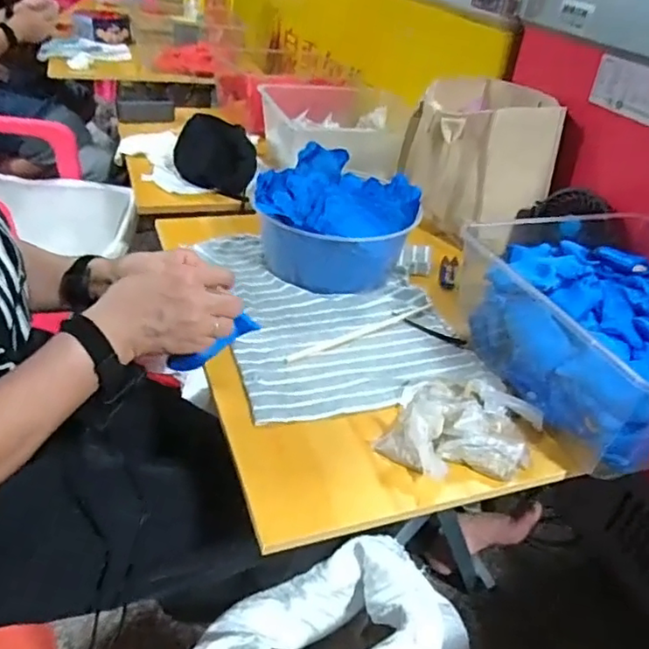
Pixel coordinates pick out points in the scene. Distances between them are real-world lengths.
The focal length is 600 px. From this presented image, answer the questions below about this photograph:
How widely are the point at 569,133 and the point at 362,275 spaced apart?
19.66 inches

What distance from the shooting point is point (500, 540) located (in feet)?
3.321

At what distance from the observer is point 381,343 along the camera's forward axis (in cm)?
74.6

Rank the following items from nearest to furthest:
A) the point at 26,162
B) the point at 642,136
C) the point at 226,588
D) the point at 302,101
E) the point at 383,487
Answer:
the point at 383,487
the point at 642,136
the point at 226,588
the point at 302,101
the point at 26,162

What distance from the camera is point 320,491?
1.770 feet

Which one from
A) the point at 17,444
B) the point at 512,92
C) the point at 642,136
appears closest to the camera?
the point at 17,444

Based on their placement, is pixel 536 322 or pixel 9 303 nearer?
pixel 9 303

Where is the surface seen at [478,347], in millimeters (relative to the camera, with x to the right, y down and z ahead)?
(191, 29, 746)

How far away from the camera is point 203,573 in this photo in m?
0.644

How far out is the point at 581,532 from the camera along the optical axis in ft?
4.138

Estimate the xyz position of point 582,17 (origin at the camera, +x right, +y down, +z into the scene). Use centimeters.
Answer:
(43.6, -51.8, 101.8)

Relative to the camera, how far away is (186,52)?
235.4cm

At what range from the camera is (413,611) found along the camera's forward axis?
68.4 centimetres

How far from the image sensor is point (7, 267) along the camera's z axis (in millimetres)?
611

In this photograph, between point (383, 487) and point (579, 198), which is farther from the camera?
point (579, 198)

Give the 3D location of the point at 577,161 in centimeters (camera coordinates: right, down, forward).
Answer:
(43.4, -28.0, 103.4)

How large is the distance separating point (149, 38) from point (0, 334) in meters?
2.078

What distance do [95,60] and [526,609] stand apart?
2.215 m

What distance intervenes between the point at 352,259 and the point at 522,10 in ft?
2.389

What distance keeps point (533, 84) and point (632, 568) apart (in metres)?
0.922

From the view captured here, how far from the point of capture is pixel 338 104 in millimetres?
1687

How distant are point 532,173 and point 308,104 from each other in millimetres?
805

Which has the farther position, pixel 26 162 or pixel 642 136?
pixel 26 162
